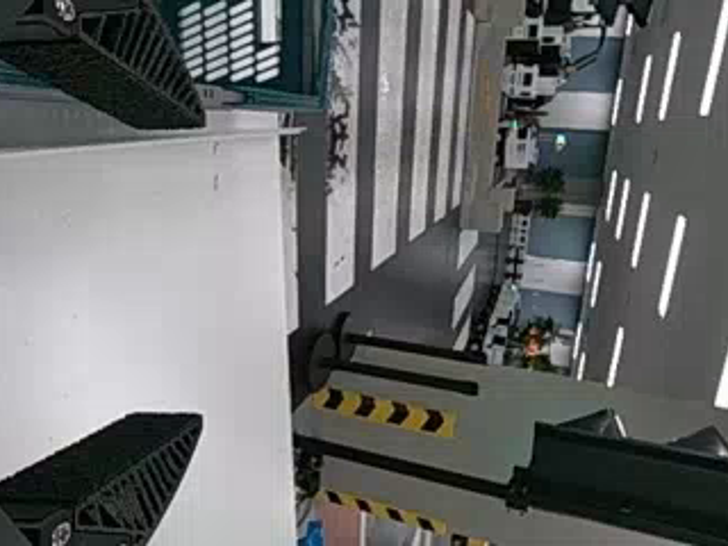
Depth ordering question: point column 515, row 353 in front of point column 3, row 472 relative to the camera?
1: Yes
2: No
2: No
Looking at this photo, is point column 196, row 201 or the basket seen at column 326, row 58 farther from where the picture was taken?
1: the basket seen at column 326, row 58
2: point column 196, row 201
2: point column 196, row 201
How much distance separates the camera from point column 485, row 506?
1: 2.6m
2: 1.2m
3: 12.0m
4: 5.6m
1: 2.6m
Point column 169, row 276 to the basket seen at column 326, row 58, how far?
1: 0.3m
2: 0.5m
3: 0.9m
1: 0.3m
